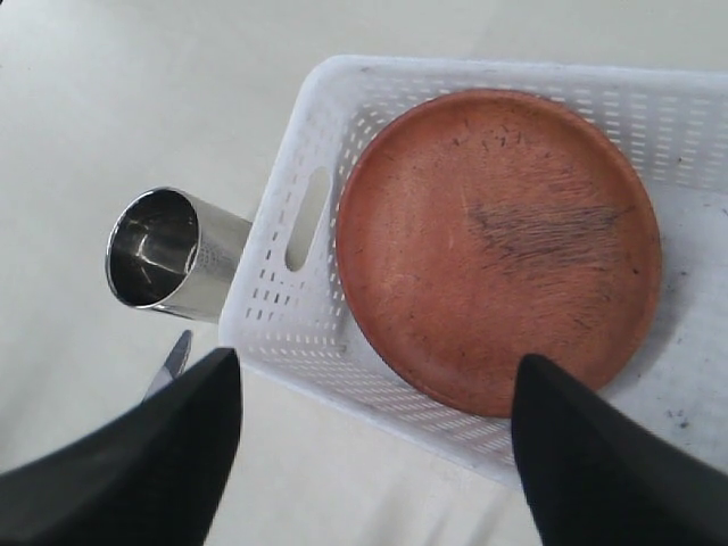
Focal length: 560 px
Is pixel x=120, y=276 at a shallower depth than the plate at x=497, y=243? -> No
Work out how far the plate at x=497, y=243 is from the basket at x=269, y=319. Give it in inches. Leave out the unit. -> 4.4
I need to know: is the basket at x=269, y=319 over 5 inches from the camera? -> Yes
How far is pixel x=27, y=292 from me, looking through this camera? Give it in inches. Leave out the unit. -> 18.0
which of pixel x=319, y=232 and pixel x=607, y=378 does the camera see from farther away -> pixel x=319, y=232
What depth does the camera see pixel x=32, y=254 at? Give it in inches. Leave out the unit. -> 18.4
I need to know: is pixel x=433, y=347 nearer the camera than pixel x=212, y=33 is? -> Yes
Report the point-to-point distance between pixel x=212, y=33 and pixel x=319, y=232. Give it in inches. Leave out the unit. -> 9.5
